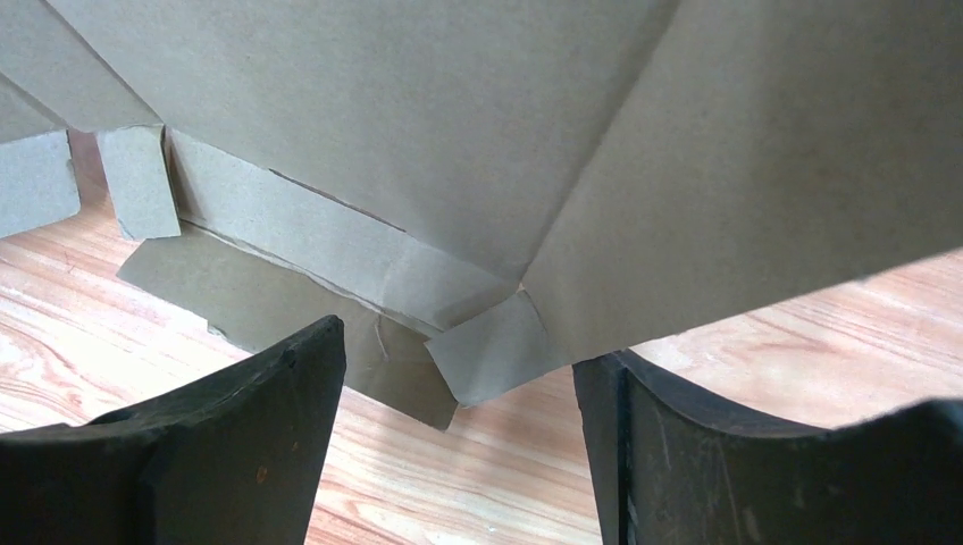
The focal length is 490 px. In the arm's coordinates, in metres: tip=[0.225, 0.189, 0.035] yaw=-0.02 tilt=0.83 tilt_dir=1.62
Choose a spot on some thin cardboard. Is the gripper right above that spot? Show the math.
Thin cardboard: pixel (132, 152)
Spot straight below the gripper: (460, 323)
Error right in the picture: about -0.110 m
Error up in the picture: about 0.057 m
Picture right, in the arm's axes = (cos(yaw), sin(yaw)) = (cos(-0.02), sin(-0.02)) = (1.000, -0.020)
Picture up, in the arm's axes = (-sin(yaw), cos(yaw)) = (0.020, 1.000)
Move = error right * picture right + error up * picture up = -0.110 * (1.000, -0.020) + 0.057 * (0.020, 1.000) = (-0.109, 0.059) m
Goal = tip + move = (0.225, 0.189) + (-0.109, 0.059) = (0.116, 0.248) m
Length of the move = sqrt((-0.109)^2 + 0.059^2) = 0.124 m
Lined up (within 0.02 m)? 0.124 >= 0.02, so no
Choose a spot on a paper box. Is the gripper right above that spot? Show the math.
Paper box: pixel (539, 181)
Spot straight below the gripper: (460, 323)
Error right in the picture: about 0.023 m
Error up in the picture: about 0.037 m
Picture right, in the arm's axes = (cos(yaw), sin(yaw)) = (cos(-0.02), sin(-0.02)) = (1.000, -0.020)
Picture up, in the arm's axes = (-sin(yaw), cos(yaw)) = (0.020, 1.000)
Move = error right * picture right + error up * picture up = 0.023 * (1.000, -0.020) + 0.037 * (0.020, 1.000) = (0.024, 0.037) m
Goal = tip + move = (0.225, 0.189) + (0.024, 0.037) = (0.249, 0.226) m
Length of the move = sqrt(0.024^2 + 0.037^2) = 0.044 m
Lined up (within 0.02 m)? 0.044 >= 0.02, so no
